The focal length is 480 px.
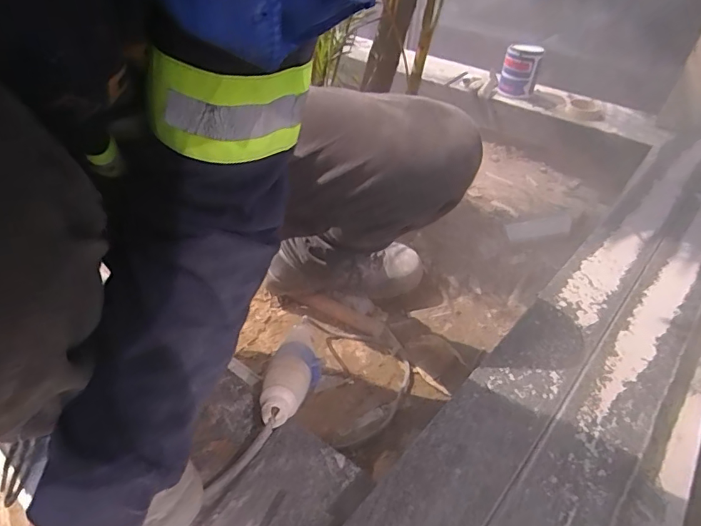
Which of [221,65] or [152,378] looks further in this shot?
[152,378]

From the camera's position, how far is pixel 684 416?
0.563 m

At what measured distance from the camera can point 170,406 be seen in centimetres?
27.8

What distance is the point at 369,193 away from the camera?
0.454 meters

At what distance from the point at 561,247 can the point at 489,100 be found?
584mm

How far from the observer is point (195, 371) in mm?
288

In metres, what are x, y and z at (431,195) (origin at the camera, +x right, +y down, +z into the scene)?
(0.077, -0.065, 0.456)

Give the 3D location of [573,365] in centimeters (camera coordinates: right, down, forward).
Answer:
(25.8, 11.8, 55.3)

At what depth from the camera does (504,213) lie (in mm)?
1221

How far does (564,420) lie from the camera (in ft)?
1.629

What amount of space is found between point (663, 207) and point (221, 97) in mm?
920

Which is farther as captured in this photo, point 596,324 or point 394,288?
point 394,288

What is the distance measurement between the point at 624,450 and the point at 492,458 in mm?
138

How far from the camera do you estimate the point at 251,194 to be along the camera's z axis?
0.934 feet

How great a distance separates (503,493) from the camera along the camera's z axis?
429mm

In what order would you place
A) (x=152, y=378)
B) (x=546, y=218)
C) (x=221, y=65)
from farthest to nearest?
(x=546, y=218) → (x=152, y=378) → (x=221, y=65)

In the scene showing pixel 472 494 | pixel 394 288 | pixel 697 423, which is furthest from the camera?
pixel 394 288

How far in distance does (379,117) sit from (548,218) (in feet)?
2.704

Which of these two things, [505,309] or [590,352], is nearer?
[590,352]

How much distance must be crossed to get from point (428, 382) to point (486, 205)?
24.67 inches

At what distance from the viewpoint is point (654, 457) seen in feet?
1.676

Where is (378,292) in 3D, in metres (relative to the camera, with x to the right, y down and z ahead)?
(0.051, 0.055, 0.883)

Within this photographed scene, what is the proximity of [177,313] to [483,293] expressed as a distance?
0.782 metres
